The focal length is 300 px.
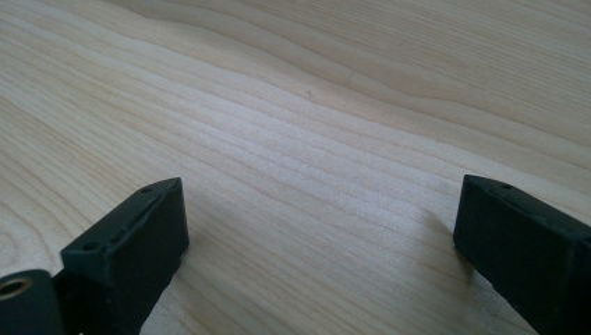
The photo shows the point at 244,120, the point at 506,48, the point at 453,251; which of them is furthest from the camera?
the point at 506,48

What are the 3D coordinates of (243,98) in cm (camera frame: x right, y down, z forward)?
(-2.2, -2.9, 12.9)

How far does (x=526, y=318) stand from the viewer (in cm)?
6.5

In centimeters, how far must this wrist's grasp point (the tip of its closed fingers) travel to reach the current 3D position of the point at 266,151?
2.4

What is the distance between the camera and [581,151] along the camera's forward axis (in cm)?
11.7

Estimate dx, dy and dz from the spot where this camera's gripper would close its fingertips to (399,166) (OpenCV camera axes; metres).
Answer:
(0.030, -0.007, 0.001)

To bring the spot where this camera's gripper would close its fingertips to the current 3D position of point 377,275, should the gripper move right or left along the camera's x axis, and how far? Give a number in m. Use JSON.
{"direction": "right", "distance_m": 0.017}

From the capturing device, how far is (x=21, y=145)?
11.8 cm

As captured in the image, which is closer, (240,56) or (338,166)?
(338,166)

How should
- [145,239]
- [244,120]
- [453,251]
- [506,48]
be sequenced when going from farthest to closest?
1. [506,48]
2. [244,120]
3. [453,251]
4. [145,239]

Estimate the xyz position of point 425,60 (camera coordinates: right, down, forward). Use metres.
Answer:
(0.060, -0.049, 0.139)

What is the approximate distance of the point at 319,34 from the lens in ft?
0.482

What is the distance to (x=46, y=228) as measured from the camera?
0.102 meters

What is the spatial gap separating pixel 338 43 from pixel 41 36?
0.144 metres

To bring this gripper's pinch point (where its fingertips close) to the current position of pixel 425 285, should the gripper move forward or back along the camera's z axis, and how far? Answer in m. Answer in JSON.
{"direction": "back", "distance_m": 0.018}

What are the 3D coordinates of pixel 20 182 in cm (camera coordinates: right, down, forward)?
(-10.1, 0.5, 11.0)

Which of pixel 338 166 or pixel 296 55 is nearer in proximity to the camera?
pixel 338 166

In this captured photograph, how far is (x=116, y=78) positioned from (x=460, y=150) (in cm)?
14.8

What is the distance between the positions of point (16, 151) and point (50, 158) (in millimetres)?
15

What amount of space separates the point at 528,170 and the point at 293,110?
0.093m

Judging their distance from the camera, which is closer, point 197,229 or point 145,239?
point 145,239

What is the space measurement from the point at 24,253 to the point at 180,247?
58 mm

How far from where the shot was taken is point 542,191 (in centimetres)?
10.9

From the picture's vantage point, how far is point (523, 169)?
0.113m

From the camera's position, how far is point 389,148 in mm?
117

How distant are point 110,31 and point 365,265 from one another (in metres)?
0.158

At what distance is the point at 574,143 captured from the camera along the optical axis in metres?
0.119
